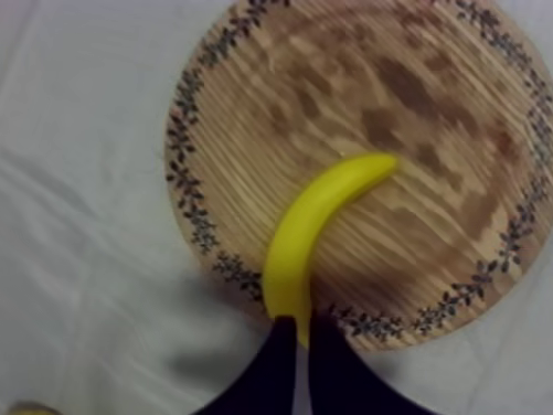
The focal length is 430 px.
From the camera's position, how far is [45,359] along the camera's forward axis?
41.5cm

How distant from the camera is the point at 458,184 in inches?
12.07

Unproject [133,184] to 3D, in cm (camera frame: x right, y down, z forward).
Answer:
(-13.3, -2.1, 38.0)

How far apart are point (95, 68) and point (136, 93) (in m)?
0.063

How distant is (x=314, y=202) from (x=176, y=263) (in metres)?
0.136

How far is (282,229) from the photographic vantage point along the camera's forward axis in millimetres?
333

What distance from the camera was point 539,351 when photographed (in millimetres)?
292

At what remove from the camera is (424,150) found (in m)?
0.313

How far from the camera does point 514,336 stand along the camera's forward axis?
298 mm

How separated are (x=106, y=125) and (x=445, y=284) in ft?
1.102

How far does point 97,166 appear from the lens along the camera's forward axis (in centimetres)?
39.0

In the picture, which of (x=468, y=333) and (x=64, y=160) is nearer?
(x=468, y=333)

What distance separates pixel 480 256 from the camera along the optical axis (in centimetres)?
30.1

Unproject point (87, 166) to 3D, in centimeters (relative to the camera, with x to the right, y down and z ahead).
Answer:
(-18.7, -4.1, 39.3)

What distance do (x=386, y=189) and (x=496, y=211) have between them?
89 mm

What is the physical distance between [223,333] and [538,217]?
10.99 inches

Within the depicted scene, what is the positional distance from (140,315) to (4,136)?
267 mm

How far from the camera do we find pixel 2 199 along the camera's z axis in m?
0.422

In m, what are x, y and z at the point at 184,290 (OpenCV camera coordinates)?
(-0.081, 0.073, 0.367)

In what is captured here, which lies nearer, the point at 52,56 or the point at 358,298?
the point at 358,298
